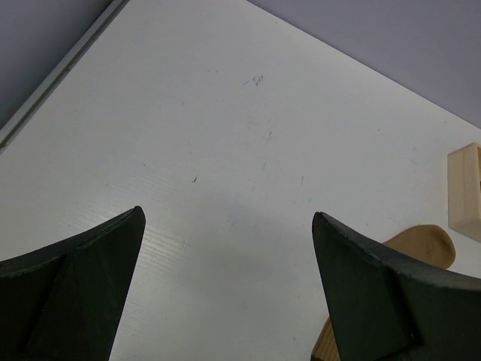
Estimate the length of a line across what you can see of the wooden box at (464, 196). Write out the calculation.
Physical size ≈ 16.5 cm
Edge pixels: (464, 147), (464, 235)
Apparent size = 235 − 147 = 88 px
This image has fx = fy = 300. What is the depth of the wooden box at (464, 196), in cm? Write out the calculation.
Depth = focal length × physical size ÷ apparent size = 300 × 16.5 ÷ 88 = 56.2 cm
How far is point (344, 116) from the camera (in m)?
0.529
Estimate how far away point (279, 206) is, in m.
0.428
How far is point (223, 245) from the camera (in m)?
0.384
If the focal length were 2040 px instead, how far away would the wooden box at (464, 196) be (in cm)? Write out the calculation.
Depth = focal length × physical size ÷ apparent size = 2040 × 16.5 ÷ 88 = 382.5 cm
